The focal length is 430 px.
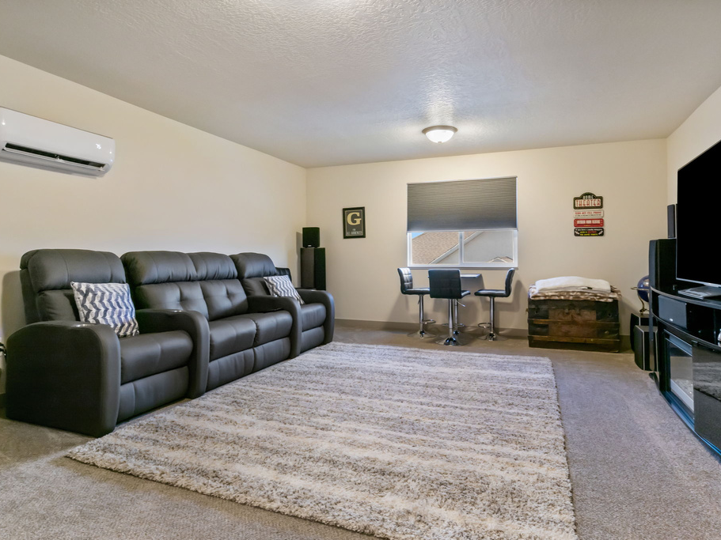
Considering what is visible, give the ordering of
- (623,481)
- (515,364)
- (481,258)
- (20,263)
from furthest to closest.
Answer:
1. (481,258)
2. (515,364)
3. (20,263)
4. (623,481)

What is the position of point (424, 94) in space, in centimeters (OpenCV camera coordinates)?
(54, -146, 357)

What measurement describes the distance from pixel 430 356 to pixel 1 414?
3289 mm

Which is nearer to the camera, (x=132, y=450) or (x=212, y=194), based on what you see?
(x=132, y=450)

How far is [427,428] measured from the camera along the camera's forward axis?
2446 mm

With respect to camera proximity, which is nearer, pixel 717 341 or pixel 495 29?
pixel 717 341

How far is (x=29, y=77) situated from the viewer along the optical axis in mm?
3140

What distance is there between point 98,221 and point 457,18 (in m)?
3.12

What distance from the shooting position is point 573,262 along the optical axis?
17.1ft

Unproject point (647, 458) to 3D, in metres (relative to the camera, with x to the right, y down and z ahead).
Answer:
(1.39, 0.91, 2.04)

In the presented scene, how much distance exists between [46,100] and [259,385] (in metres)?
2.63

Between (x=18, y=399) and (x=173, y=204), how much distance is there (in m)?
2.22

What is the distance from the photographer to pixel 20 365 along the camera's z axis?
8.62 feet

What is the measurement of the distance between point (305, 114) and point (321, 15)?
172 centimetres

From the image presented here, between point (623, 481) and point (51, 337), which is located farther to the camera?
point (51, 337)

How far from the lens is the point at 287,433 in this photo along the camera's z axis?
238 cm

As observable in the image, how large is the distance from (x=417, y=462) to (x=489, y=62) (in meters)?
2.62

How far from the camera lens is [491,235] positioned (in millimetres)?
10570

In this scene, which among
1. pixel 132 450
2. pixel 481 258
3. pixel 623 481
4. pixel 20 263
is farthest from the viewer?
pixel 481 258

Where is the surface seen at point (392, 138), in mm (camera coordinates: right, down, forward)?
(367, -1505, 4924)

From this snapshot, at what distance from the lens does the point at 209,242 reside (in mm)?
4772

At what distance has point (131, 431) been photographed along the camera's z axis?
2.42 m

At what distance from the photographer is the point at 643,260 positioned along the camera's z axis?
16.2 ft
